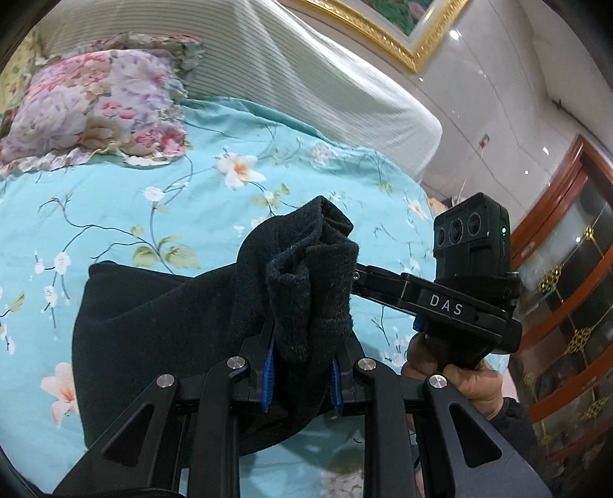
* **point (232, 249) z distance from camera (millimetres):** 298
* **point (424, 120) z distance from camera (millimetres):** 687
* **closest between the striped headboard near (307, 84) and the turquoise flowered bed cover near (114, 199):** turquoise flowered bed cover
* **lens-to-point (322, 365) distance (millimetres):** 89
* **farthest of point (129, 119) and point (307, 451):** point (129, 119)
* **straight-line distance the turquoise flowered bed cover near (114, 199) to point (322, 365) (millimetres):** 331
